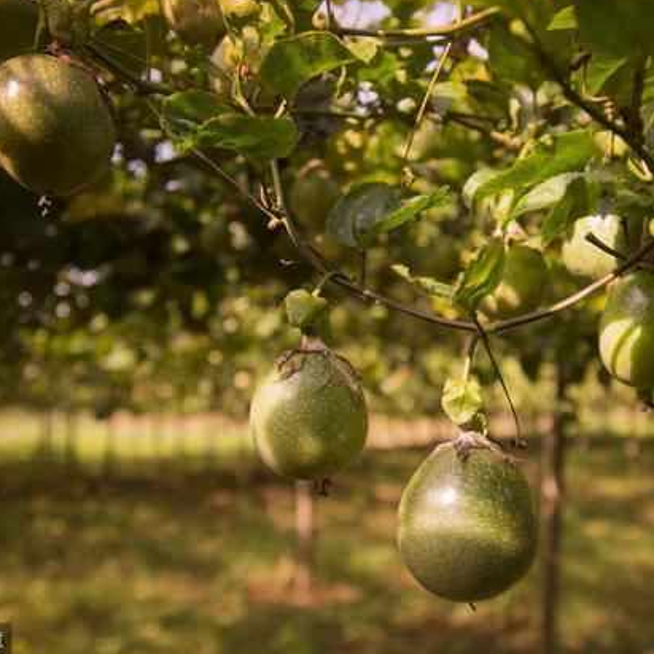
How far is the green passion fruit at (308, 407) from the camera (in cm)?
41.6
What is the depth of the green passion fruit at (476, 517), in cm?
40.7
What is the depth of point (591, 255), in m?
0.497
